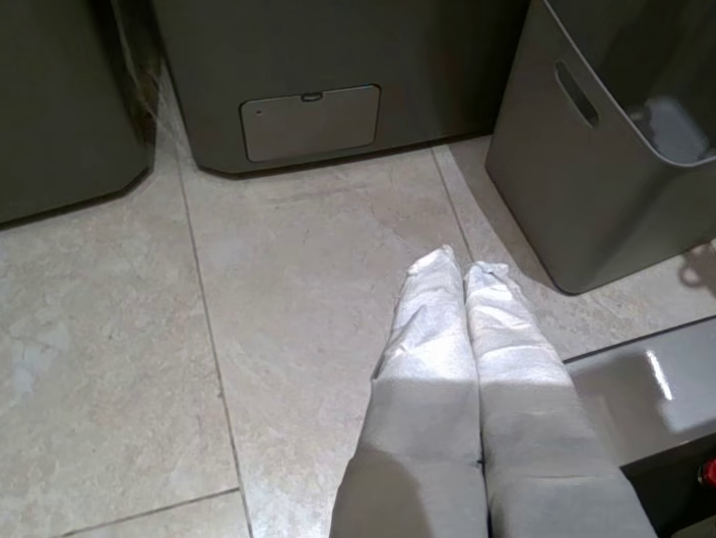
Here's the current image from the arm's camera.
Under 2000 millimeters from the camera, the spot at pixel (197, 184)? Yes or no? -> Yes.
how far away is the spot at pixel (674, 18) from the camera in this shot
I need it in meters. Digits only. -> 0.84
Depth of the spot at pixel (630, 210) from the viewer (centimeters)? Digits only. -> 65
